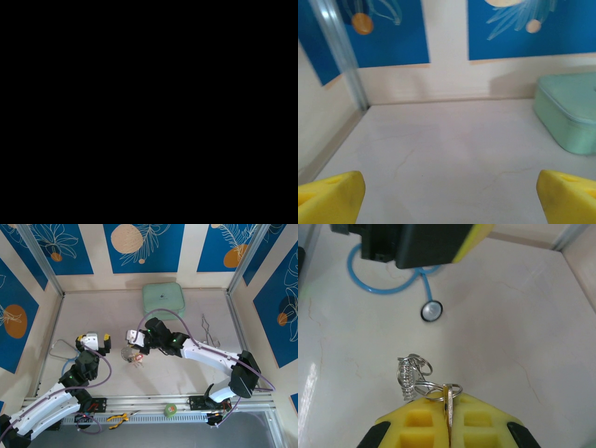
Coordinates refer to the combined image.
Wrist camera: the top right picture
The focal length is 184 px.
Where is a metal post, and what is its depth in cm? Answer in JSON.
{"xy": [342, 61], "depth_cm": 57.7}
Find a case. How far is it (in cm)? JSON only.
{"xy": [568, 112], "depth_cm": 38.2}
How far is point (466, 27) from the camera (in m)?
0.54
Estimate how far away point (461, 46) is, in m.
0.56
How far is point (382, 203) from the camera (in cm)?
33.9
